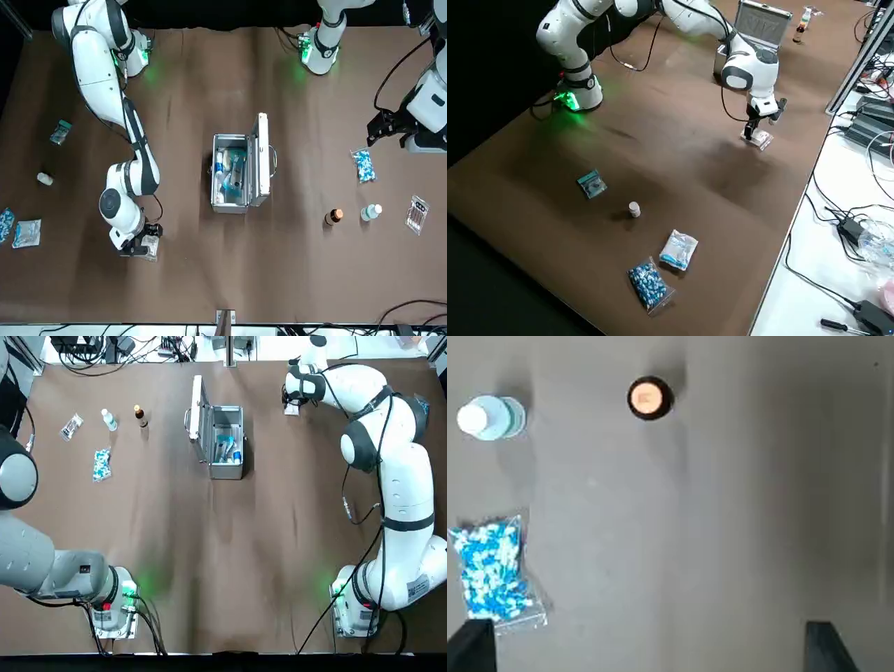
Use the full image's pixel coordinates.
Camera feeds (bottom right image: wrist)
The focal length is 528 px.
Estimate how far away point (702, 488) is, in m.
0.608
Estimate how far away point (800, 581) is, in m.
0.616
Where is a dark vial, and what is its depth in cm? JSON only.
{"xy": [649, 400], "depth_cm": 51.0}
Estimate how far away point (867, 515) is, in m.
0.607
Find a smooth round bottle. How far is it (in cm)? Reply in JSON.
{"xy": [492, 419], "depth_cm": 52.7}
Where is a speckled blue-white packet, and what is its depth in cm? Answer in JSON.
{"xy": [498, 571], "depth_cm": 61.6}
